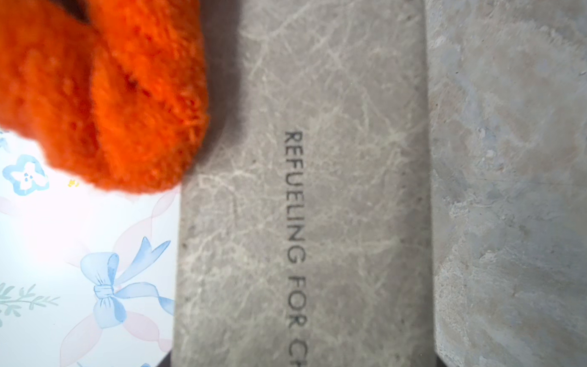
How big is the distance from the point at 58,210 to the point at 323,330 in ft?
2.02

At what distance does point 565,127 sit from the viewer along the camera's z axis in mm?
166

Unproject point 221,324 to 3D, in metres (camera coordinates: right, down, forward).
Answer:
(-0.018, 0.033, 0.071)

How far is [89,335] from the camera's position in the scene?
0.55 m

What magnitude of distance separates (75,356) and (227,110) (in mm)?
689

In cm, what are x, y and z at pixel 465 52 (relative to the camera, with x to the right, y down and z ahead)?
(13.6, -9.7, 22.1)

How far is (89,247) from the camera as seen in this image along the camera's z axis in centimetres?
53.5

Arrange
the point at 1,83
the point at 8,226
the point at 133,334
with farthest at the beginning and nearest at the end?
the point at 133,334 > the point at 8,226 > the point at 1,83

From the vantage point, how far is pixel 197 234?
0.239 ft

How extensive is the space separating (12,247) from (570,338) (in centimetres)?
73.0

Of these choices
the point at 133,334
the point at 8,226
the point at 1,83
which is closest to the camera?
the point at 1,83

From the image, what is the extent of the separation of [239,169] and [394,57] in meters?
0.05

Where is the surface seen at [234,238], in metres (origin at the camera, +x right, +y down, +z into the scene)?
(-0.015, 0.013, 0.072)

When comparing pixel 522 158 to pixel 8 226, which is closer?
pixel 522 158

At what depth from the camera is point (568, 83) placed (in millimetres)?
163

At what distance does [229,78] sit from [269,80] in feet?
0.04

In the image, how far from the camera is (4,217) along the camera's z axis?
0.49 meters

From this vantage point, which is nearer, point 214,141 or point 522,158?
point 214,141

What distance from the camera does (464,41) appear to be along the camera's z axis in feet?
0.72

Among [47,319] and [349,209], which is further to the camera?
[47,319]

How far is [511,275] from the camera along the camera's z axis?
20.2 cm

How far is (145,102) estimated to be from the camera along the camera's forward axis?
0.218 feet

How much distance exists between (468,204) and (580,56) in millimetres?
113
